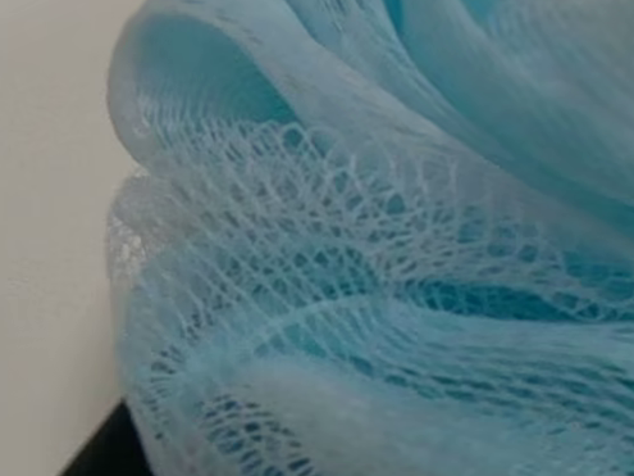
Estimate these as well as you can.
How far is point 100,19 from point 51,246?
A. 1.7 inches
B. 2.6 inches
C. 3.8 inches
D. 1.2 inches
B.
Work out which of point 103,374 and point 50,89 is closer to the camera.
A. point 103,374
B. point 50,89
A.
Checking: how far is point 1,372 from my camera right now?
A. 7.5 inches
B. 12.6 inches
A.
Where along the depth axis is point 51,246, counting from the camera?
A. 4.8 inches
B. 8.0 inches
B.
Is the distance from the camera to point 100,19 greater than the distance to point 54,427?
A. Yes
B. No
A.
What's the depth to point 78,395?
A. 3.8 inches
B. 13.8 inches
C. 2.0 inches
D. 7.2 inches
D.
